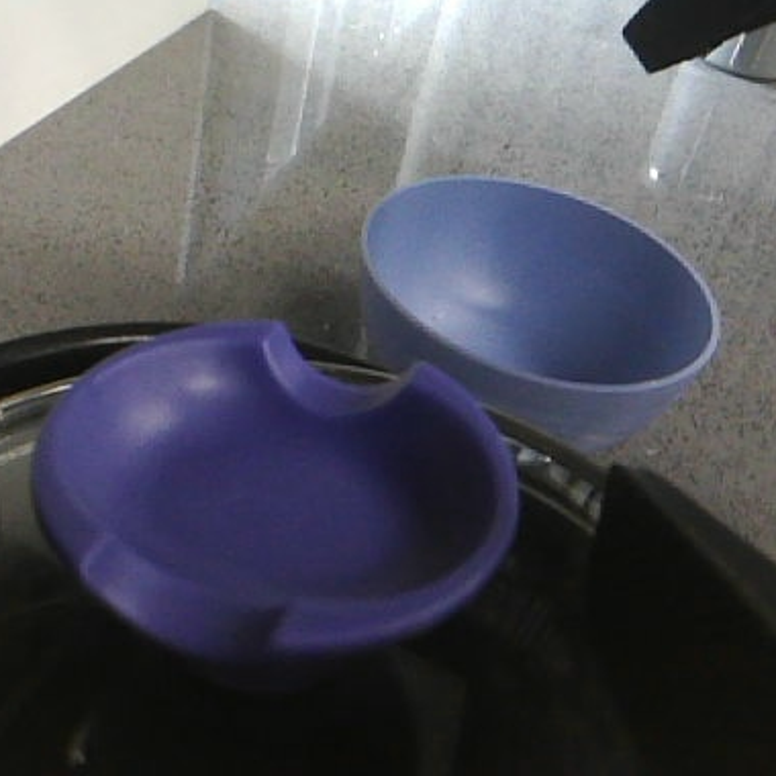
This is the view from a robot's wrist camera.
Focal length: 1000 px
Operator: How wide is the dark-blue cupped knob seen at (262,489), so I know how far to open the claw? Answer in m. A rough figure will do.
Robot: 0.06 m
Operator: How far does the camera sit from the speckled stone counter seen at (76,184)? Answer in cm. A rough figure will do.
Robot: 53 cm
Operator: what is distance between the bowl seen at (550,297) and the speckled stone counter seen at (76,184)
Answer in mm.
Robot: 249 mm
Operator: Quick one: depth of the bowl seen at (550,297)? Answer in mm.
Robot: 489 mm
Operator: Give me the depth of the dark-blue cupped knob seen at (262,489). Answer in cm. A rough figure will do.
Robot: 13 cm
